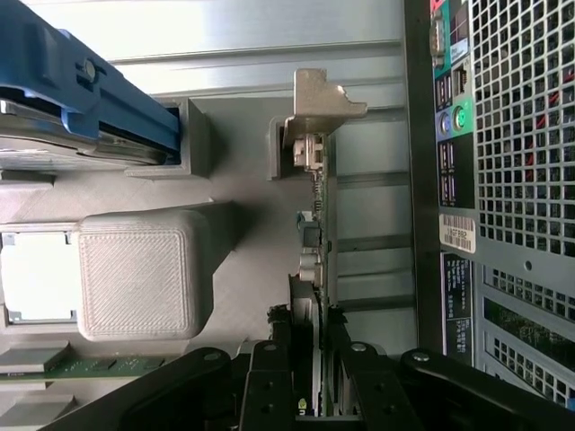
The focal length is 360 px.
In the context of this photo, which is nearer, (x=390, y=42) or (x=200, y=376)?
(x=200, y=376)

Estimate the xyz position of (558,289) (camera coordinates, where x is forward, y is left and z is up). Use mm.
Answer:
(121, -94, -24)

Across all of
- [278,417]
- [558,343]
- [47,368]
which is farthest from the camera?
[47,368]

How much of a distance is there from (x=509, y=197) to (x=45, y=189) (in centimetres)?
24.8

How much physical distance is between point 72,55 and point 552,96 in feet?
0.477

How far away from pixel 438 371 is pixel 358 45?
0.188m

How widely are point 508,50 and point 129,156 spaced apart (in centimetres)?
15.9

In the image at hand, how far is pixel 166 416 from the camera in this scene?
8.6cm

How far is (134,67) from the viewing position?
0.700ft

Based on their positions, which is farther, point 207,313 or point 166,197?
point 166,197

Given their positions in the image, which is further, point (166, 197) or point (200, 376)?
point (166, 197)

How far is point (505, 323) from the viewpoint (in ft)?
0.601

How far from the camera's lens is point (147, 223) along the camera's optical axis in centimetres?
7.6

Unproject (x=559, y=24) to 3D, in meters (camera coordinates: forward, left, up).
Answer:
(0.113, -0.088, 0.063)

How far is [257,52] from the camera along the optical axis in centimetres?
21.3

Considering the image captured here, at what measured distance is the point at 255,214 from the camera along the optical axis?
0.707 ft

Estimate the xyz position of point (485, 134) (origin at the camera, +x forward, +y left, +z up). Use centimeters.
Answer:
(15.7, -8.9, 3.8)

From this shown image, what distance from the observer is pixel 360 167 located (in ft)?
0.717

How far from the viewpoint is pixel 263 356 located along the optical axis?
101mm

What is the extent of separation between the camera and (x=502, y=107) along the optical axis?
0.469ft

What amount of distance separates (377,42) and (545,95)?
11.7cm

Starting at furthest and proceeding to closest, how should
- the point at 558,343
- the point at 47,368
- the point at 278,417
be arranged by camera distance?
the point at 47,368 → the point at 558,343 → the point at 278,417

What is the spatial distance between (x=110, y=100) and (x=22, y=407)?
0.217 meters
